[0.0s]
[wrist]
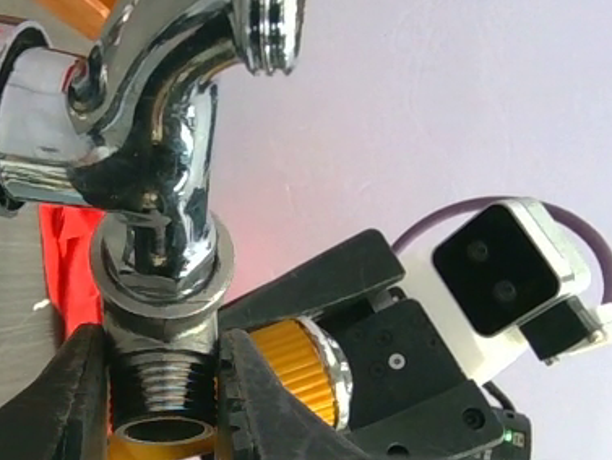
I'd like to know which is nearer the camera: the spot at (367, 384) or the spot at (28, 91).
spot at (28, 91)
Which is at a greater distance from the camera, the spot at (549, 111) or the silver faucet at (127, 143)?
spot at (549, 111)
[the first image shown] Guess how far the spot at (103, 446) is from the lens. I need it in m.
0.125
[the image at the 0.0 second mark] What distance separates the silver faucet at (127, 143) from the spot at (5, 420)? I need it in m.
0.042
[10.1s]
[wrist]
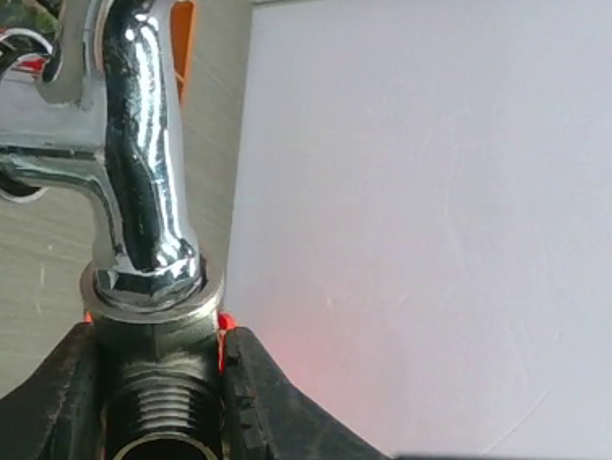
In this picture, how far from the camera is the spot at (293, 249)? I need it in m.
0.906
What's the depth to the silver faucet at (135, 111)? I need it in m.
0.099
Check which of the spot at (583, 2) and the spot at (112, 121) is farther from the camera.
spot at (583, 2)
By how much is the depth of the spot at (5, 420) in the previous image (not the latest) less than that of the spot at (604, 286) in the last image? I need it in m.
0.729
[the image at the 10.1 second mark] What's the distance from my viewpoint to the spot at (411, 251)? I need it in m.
0.871
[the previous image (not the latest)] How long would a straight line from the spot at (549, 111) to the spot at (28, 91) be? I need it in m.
0.782
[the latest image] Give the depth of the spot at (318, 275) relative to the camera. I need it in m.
0.892
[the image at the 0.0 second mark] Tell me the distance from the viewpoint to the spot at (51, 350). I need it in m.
0.599
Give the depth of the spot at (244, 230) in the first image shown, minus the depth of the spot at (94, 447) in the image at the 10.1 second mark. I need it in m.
0.747
